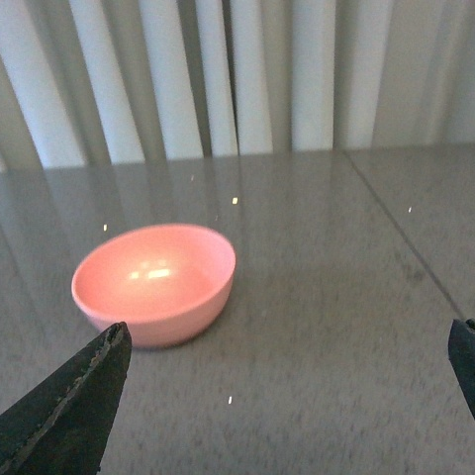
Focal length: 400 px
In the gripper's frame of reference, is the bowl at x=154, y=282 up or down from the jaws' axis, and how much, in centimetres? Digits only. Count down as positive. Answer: 15.8
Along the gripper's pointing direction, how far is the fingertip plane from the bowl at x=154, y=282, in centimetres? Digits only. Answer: 23.9
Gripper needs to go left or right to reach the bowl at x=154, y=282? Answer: left
